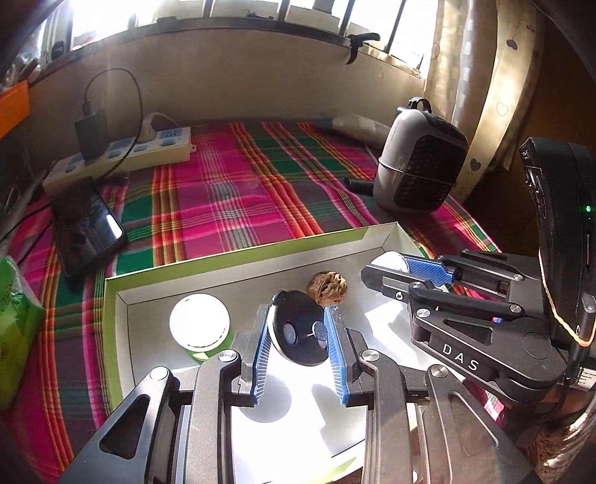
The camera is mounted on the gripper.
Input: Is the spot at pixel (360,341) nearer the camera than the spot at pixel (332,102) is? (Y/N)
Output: Y
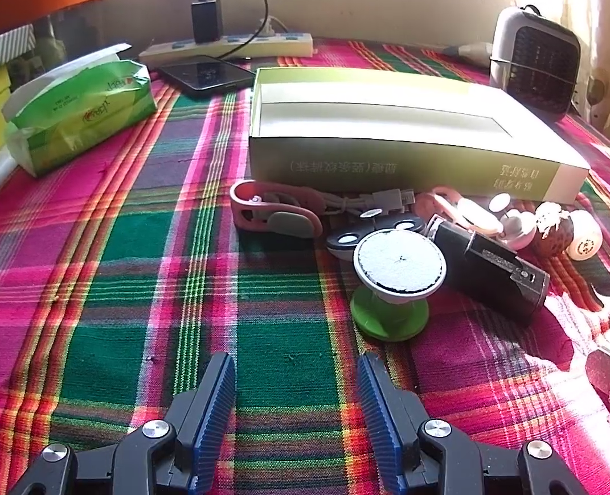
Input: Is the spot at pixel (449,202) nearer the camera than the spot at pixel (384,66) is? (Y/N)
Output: Y
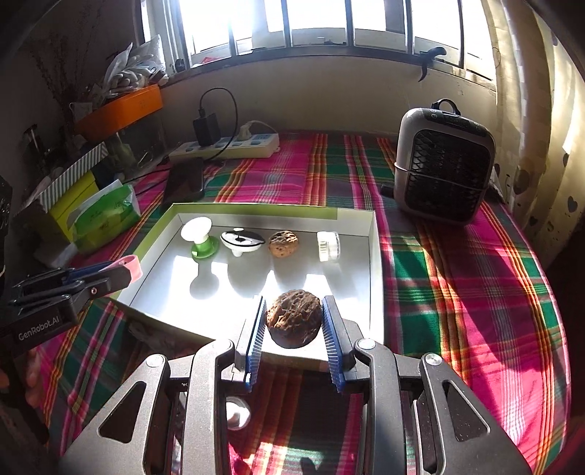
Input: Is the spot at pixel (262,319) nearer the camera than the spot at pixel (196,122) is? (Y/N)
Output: Y
